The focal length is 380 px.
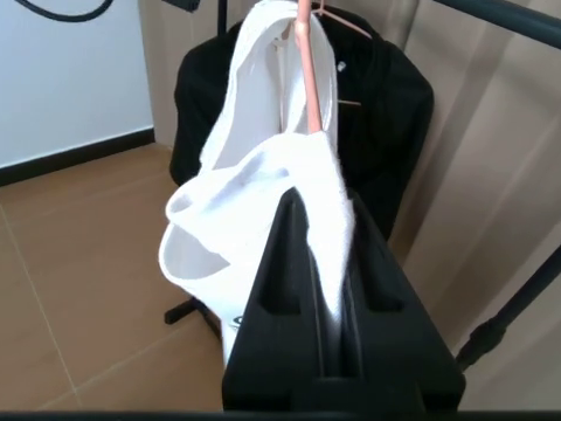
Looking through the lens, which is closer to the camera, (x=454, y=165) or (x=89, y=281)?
(x=454, y=165)

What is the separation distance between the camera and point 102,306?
1.314m

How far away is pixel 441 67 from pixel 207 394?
1.085m

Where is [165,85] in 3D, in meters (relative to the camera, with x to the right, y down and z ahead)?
(-0.456, -0.495, 1.506)

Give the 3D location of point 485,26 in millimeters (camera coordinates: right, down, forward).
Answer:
(333, -298, 595)

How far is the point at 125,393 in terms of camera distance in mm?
1124

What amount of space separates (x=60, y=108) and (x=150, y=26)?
0.550m

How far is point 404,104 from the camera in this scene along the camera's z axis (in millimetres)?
647

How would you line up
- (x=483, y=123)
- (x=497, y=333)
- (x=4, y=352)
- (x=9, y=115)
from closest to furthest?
(x=497, y=333) < (x=483, y=123) < (x=4, y=352) < (x=9, y=115)

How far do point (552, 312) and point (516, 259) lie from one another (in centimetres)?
12.0

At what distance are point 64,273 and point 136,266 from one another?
0.245 meters

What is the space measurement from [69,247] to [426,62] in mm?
1404

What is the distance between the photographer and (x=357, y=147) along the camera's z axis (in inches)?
27.37

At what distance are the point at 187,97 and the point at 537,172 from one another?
2.001 ft

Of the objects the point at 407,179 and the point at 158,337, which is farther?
the point at 158,337

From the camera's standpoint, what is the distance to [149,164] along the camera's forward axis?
1867 millimetres

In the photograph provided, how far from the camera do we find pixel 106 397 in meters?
1.108

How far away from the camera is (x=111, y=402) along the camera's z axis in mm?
1097

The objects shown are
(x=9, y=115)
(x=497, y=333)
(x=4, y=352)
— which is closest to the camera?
(x=497, y=333)

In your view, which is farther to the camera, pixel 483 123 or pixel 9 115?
pixel 9 115

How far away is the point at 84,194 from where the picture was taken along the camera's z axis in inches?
66.06

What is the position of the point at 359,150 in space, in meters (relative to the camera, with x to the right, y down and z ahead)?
(0.148, -0.112, 0.698)

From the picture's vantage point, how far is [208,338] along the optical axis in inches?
50.81
